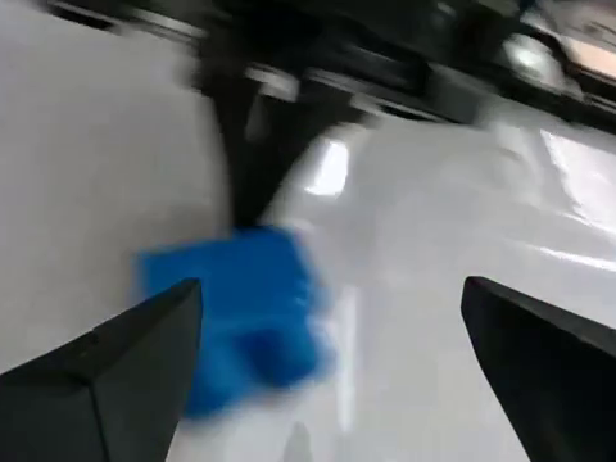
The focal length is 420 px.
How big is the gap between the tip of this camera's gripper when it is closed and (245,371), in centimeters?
5.1

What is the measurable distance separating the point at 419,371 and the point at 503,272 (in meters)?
0.09

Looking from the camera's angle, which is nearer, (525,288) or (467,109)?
(467,109)

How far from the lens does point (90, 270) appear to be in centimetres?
17.0

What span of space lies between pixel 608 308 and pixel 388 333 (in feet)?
0.48

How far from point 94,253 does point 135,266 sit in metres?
0.02

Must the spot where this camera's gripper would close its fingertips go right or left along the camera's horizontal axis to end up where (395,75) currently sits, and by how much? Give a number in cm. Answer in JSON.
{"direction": "right", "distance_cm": 2.7}

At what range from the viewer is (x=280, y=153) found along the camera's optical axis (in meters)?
0.16

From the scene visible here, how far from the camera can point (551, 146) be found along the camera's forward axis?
0.34 metres

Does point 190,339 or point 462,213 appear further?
point 462,213

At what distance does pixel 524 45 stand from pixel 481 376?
29.9 cm

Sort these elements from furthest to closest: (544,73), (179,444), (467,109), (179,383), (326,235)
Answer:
(544,73) → (326,235) → (467,109) → (179,444) → (179,383)

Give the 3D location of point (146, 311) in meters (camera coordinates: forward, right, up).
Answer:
(0.083, -0.032, -0.016)

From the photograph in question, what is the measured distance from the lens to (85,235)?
0.586 ft

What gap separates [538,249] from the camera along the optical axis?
258mm

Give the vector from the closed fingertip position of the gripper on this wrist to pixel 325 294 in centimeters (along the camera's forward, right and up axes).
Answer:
(8.6, 0.2, -1.1)

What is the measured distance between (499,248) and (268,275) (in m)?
0.16

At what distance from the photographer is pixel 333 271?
0.20m

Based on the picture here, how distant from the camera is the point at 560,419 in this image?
0.250ft

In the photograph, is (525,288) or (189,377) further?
(525,288)

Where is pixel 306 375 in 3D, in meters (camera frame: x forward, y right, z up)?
(0.149, -0.001, -0.051)

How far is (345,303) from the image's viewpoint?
19.6cm

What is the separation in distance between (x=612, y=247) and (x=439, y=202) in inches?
4.96

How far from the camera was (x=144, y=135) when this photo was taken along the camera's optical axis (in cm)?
22.4

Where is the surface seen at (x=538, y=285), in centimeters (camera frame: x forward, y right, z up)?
(23.9, 13.0, -3.1)

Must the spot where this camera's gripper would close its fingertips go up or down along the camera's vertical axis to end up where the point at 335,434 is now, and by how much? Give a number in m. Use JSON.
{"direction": "down", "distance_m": 0.059}

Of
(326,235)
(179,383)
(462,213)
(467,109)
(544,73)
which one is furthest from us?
(544,73)
